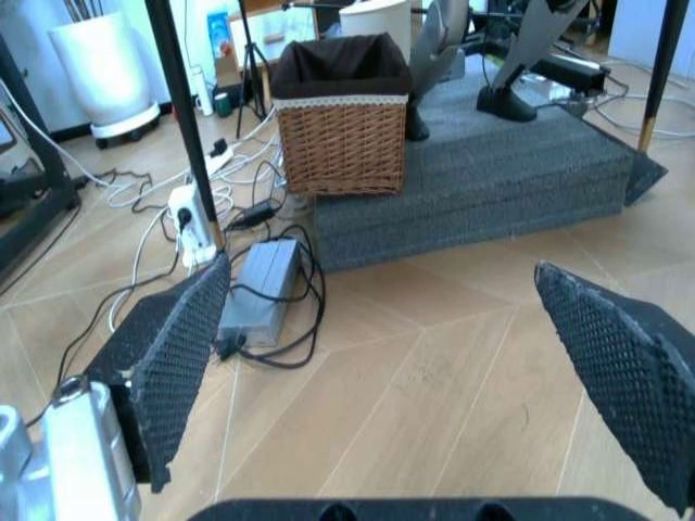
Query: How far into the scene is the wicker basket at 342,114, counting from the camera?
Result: Approximately 80.8 cm.
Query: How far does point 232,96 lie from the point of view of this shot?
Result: Approximately 217.5 cm.
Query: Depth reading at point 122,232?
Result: Approximately 129.0 cm.
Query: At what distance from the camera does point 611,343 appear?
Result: Approximately 9.7 cm.
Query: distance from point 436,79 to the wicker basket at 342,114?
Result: Approximately 34.1 cm.
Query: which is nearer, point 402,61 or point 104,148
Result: Point 402,61.
